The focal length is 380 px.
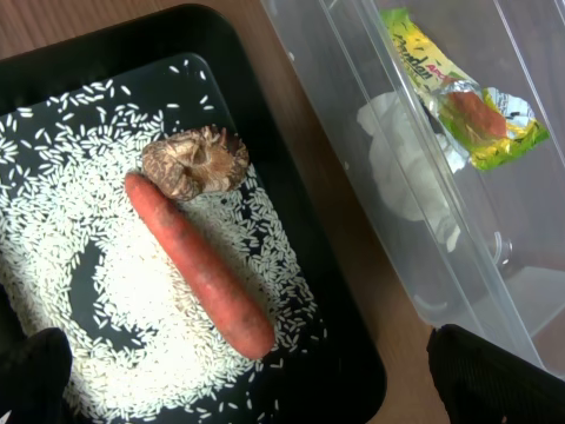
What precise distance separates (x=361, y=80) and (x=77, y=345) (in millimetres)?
222

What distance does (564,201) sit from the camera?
28.7 cm

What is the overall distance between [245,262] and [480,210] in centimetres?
20.8

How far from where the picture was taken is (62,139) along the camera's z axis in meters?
0.215

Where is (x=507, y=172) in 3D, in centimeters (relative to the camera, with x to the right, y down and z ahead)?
(17.7, -3.1, 31.5)

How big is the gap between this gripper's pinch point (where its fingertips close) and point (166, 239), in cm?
13.6

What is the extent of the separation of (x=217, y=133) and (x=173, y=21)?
0.068m

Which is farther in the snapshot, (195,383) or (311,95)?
(311,95)

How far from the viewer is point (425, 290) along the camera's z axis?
0.278m

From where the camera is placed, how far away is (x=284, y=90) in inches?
10.67

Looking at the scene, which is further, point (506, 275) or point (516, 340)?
point (506, 275)

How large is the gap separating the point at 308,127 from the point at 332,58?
59mm

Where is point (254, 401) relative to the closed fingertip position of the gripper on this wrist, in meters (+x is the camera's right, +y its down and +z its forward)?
(-0.010, 0.092, 0.159)

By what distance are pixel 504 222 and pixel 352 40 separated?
0.722ft

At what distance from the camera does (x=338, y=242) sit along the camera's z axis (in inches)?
11.18

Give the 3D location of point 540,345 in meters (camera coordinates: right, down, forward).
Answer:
(0.157, 0.082, 0.245)

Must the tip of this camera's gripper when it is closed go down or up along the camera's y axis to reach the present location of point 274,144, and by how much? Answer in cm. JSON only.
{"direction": "up", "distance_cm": 7.5}

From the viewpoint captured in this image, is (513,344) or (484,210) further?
(484,210)

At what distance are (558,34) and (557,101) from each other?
0.136ft

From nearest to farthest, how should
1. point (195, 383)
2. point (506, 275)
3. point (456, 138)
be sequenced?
1. point (195, 383)
2. point (456, 138)
3. point (506, 275)

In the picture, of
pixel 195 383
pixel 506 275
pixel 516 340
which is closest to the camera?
pixel 516 340

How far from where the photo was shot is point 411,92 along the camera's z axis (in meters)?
0.187

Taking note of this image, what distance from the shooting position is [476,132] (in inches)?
9.99

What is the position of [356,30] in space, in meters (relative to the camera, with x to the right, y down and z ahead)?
(0.037, -0.092, 0.196)

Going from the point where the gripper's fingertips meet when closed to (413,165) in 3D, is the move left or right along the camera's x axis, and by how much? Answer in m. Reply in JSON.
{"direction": "right", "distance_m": 0.079}

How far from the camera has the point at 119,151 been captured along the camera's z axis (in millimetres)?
227

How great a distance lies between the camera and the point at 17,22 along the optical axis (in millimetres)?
211
